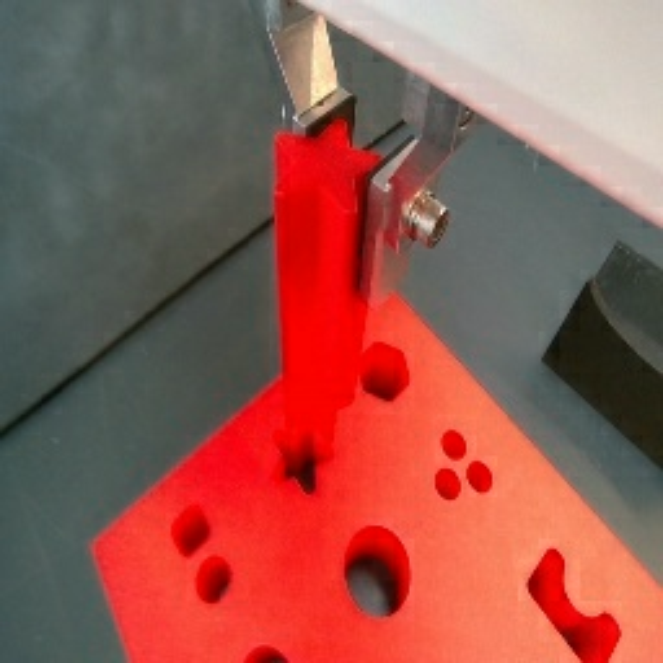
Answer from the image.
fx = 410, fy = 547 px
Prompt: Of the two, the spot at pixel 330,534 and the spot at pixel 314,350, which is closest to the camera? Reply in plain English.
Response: In the comparison between the spot at pixel 330,534 and the spot at pixel 314,350, the closer to the camera is the spot at pixel 314,350.

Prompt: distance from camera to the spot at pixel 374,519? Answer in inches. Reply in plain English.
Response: The range from the camera to the spot at pixel 374,519 is 9.1 in.

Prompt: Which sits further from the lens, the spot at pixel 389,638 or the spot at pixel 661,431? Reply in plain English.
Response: Between the spot at pixel 661,431 and the spot at pixel 389,638, the object deeper in the scene is the spot at pixel 661,431.

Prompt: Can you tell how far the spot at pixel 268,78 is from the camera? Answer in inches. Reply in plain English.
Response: Measured from the camera, the spot at pixel 268,78 is 15.3 in away.

